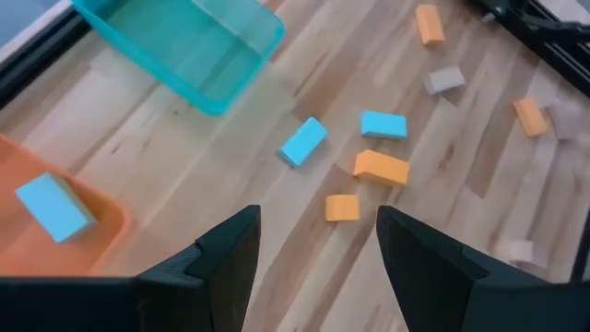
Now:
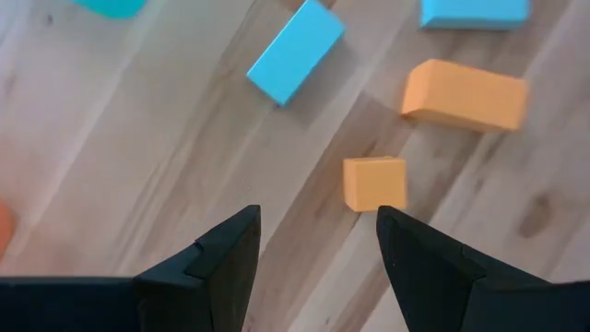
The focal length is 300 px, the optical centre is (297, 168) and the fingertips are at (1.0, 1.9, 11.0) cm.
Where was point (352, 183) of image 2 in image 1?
[331, 208]
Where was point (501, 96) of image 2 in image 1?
[398, 168]
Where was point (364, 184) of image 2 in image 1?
[338, 207]
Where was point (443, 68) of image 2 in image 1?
[373, 154]
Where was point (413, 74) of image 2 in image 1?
[358, 156]
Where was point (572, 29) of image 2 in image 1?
[426, 142]
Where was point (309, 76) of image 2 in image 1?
[309, 153]
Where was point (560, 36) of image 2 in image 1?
[421, 144]
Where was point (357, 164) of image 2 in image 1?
[334, 197]
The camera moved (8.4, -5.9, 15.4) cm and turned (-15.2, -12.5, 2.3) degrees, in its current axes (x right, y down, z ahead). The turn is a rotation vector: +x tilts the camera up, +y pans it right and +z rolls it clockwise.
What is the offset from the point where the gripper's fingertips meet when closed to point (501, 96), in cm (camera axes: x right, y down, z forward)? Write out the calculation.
Same point in image 1: (398, 168)
Lens distortion: small
With the camera's turn undone = (398, 168) rotated by (15.2, 12.5, -2.3) degrees = (483, 75)
Disparity in y = 75 − 96 = -21 px
Pixels from centre = 75 − 168 = -93 px
Depth = (focal length × move down − pixels from centre × move ahead) / disparity = (300 × (-5.9) − (-93) × 15.4) / (-21) = (-1770 − (-1432.2)) / (-21) = -337.8 / (-21) = 16.1 cm
Right of the camera ≈ 11.1 cm
Down from the camera ≈ -4.0 cm
Offset = (right, down, depth) − fingertips = (11.1, -4.0, 16.1) − (1.0, 1.9, 11.0) = (10.1, -5.9, 5.1) cm
Between the fingers? no
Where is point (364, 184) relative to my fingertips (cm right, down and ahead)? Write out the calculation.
Same point in image 1: (338, 207)
Lens distortion: small
With the camera's turn undone = (338, 207) rotated by (15.2, 12.5, -2.3) degrees = (408, 123)
Disparity in y = 123 − 184 = -61 px
Pixels from centre = 123 − 168 = -45 px
Depth = (focal length × move down − pixels from centre × move ahead) / disparity = (300 × (-5.9) − (-45) × 15.4) / (-61) = (-1770 − (-693)) / (-61) = -1077 / (-61) = 17.7 cm
Right of the camera = (x − centre x) × depth / focal length = (364 − 297) × 17.7 / 300 = 4.0 cm
Down from the camera = (y − centre y) × depth / focal length = (184 − 168) × 17.7 / 300 = 0.9 cm
Offset = (right, down, depth) − fingertips = (4.0, 0.9, 17.7) − (1.0, 1.9, 11.0) = (3.0, -1.0, 6.7) cm
Between the fingers? no
